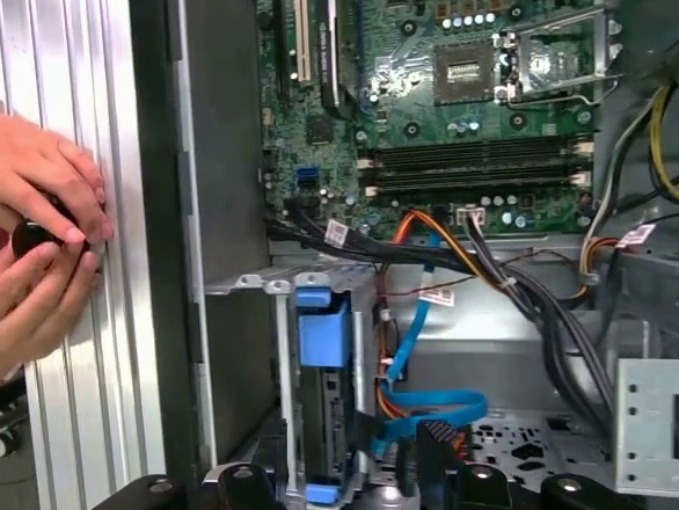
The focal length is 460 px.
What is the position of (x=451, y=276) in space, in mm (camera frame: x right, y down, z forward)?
(76, 15, 317)

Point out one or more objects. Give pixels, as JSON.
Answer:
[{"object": "blue cable", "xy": [421, 327]}]

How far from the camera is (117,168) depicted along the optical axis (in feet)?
1.410

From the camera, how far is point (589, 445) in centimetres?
32.7

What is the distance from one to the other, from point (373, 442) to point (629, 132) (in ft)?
0.894

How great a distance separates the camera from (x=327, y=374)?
237mm

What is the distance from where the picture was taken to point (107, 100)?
16.72 inches

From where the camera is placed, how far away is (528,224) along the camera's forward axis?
33.7cm

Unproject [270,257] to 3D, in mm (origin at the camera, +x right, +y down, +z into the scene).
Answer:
(-59, 3, 392)

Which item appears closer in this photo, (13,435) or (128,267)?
(128,267)

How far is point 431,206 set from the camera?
0.341 metres

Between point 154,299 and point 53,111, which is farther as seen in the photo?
point 53,111

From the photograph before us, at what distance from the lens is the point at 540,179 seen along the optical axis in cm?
32.5

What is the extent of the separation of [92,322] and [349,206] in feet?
0.952

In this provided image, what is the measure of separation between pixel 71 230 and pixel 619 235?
0.428 meters

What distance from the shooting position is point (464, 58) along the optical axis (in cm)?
33.7

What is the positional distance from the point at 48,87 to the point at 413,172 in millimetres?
366

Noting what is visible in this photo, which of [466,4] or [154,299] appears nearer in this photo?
[154,299]
